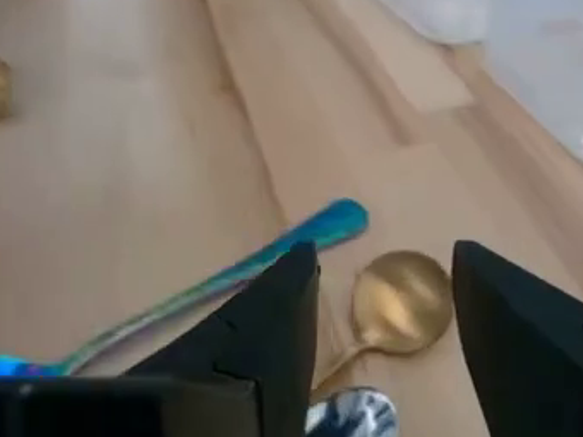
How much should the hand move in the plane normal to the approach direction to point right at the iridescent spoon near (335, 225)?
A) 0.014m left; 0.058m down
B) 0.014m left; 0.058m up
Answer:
A
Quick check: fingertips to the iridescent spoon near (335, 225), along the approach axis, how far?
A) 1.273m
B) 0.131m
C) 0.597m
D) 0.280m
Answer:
B
